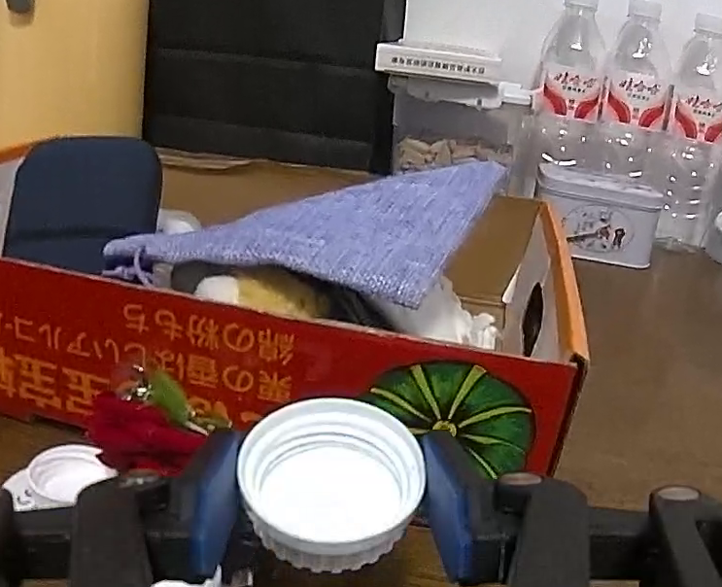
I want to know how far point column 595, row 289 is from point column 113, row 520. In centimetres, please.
46.6 cm
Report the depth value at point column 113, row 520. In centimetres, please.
8.4 cm
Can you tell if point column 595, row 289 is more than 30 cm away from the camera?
yes
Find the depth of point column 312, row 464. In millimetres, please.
140 mm
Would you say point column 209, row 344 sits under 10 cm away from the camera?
no
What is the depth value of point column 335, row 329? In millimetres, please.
213 mm
